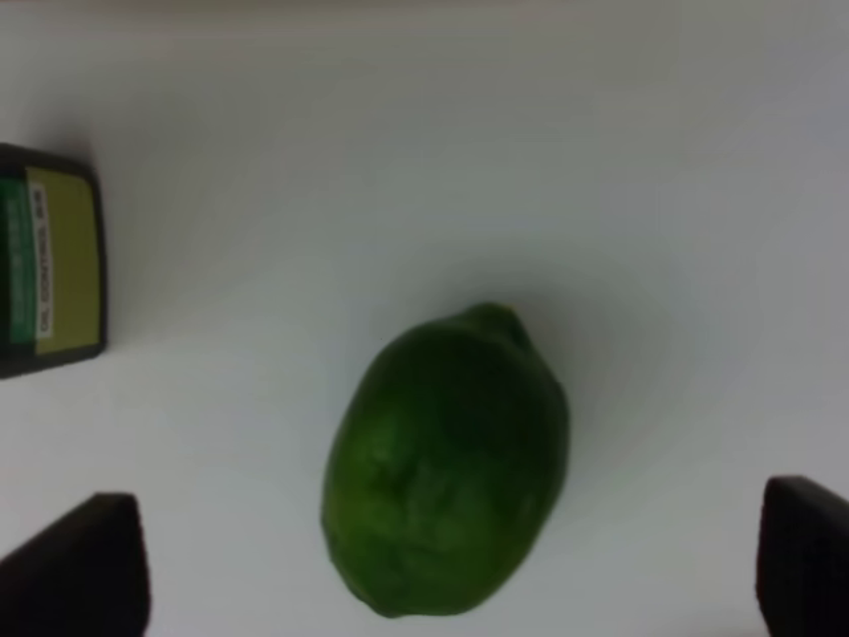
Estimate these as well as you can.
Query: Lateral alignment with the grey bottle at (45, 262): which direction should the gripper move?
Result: left
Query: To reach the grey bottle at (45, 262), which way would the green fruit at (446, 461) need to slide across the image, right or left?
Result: left
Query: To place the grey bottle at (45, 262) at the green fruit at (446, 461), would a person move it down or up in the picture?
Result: down
